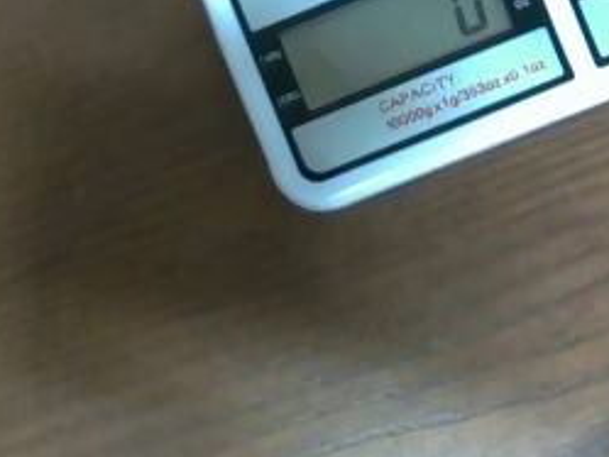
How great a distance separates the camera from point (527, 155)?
0.204 metres

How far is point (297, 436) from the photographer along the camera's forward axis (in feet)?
0.641

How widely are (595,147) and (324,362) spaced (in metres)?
0.086

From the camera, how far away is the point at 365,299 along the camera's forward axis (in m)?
0.200

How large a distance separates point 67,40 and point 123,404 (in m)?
0.097

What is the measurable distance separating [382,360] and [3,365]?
9.7 centimetres

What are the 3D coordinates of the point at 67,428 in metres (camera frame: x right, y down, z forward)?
(-0.061, 0.051, 0.196)

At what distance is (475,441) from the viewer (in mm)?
195

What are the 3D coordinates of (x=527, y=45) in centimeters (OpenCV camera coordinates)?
(5.1, -4.2, 19.2)

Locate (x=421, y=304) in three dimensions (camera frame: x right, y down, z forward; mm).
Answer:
(29, 19, 199)

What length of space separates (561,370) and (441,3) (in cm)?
9.3

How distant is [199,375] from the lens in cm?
19.8

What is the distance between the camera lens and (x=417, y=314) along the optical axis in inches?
7.84

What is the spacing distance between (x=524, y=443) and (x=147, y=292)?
0.100 meters

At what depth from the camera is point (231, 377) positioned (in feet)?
0.648

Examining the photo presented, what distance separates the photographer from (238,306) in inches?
7.87

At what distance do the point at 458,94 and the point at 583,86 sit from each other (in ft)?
0.095

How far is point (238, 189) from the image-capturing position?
20.4 centimetres
